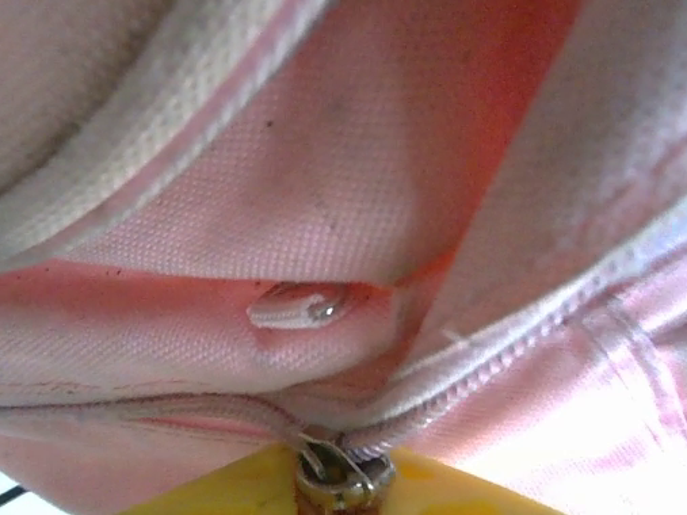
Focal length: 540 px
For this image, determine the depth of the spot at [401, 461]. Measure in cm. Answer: 8.3 centimetres, roughly.
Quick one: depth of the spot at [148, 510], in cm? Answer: Close to 6.7 centimetres.
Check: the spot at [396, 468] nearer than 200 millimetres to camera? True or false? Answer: True.
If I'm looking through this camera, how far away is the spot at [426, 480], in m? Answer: 0.076 metres, roughly.
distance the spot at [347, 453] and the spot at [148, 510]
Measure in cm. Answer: About 2.8 centimetres, straight-line.
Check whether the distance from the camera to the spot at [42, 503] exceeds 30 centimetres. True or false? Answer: False.
